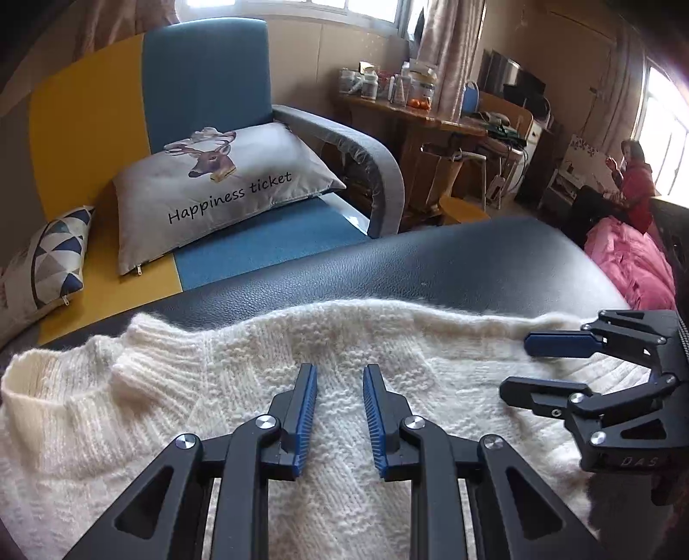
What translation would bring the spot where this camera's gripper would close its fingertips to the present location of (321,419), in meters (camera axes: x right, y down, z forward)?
(-0.007, 0.017, -0.024)

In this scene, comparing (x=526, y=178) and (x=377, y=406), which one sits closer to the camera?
(x=377, y=406)

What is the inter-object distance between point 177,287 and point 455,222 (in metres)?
0.88

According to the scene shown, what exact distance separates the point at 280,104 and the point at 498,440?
115.8 cm

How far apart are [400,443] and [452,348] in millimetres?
81

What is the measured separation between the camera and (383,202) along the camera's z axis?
1.470 feet

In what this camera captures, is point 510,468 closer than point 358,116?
Yes

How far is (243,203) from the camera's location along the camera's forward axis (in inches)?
19.15

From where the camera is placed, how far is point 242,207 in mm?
486

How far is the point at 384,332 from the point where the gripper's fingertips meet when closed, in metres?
0.03

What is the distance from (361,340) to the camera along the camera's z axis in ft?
0.43

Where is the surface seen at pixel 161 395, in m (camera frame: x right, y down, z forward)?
(-0.081, 0.043, 0.095)

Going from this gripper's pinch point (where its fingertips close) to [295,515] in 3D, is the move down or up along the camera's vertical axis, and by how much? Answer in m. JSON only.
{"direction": "down", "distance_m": 0.051}

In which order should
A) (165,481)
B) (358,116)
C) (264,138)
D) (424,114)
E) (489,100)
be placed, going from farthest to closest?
(489,100), (358,116), (424,114), (264,138), (165,481)

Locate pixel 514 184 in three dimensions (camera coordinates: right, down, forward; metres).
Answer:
(1.323, -0.867, 1.518)

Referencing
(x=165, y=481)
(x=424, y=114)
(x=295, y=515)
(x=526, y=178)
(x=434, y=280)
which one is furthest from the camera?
(x=526, y=178)

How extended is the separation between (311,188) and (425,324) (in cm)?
50.5

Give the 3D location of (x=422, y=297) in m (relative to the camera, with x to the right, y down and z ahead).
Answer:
(0.056, -0.002, 0.170)

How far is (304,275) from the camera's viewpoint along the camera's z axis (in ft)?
0.58

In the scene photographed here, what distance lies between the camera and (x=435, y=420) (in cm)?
11.0

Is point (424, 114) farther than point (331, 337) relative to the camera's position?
Yes

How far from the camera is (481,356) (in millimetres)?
135

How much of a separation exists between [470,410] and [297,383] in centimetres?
8.8

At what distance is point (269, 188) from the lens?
0.51 metres

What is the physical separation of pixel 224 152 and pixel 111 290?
36.7 cm

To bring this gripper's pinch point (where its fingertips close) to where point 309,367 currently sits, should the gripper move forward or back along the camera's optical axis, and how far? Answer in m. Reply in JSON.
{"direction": "back", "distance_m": 0.020}

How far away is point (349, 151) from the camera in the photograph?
17.82 inches
